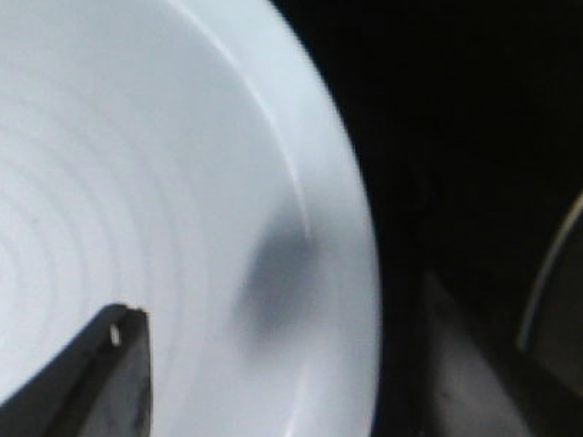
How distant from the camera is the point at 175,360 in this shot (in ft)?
0.482

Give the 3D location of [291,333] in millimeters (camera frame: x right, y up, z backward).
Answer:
(0, -22, -137)

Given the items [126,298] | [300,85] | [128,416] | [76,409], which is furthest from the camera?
[126,298]

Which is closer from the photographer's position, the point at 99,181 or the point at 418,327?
the point at 418,327

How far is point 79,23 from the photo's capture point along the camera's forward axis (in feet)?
0.473

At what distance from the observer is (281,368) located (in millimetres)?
138

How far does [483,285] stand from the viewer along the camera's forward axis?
0.492 feet

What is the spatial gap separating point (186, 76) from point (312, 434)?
0.237 ft

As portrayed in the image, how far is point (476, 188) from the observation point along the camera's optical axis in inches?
5.90

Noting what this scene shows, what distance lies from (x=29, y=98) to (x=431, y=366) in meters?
0.098

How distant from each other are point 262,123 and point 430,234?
0.044 m

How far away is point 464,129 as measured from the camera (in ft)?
0.491

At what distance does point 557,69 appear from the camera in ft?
0.488

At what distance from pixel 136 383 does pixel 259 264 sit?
39 mm

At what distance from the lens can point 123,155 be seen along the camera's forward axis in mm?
147

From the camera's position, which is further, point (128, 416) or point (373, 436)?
point (373, 436)

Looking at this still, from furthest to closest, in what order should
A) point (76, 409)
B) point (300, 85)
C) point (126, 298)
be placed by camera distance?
1. point (126, 298)
2. point (300, 85)
3. point (76, 409)

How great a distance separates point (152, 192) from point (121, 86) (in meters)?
0.023

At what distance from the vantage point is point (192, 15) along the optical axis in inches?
5.20

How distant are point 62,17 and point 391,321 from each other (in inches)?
3.72

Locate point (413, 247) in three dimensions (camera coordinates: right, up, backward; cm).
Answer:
(2.6, -0.6, -15.1)

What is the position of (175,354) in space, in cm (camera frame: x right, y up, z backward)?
(-2.4, -2.8, -14.7)
